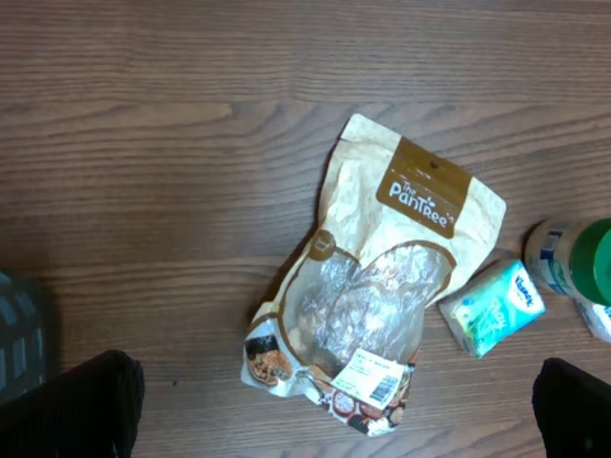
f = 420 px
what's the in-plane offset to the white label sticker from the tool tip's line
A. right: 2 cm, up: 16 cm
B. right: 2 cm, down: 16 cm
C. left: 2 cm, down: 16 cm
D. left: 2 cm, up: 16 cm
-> B
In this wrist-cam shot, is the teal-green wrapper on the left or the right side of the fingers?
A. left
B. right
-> B
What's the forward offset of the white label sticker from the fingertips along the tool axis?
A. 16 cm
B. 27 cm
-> A
